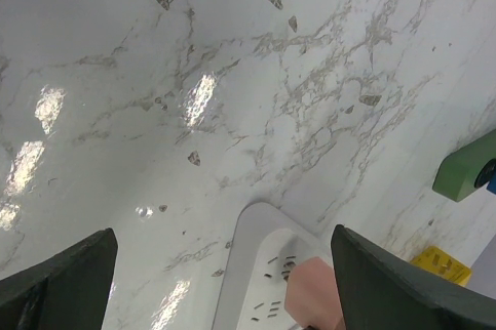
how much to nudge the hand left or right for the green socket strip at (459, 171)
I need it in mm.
Estimate: 245mm right.
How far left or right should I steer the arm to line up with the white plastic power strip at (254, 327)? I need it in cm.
About 2.2cm right.
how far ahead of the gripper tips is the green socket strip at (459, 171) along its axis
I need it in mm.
Looks like 196mm.
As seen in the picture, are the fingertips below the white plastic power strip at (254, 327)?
No.
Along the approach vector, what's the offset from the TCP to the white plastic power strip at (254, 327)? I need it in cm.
The white plastic power strip at (254, 327): 2.7cm.
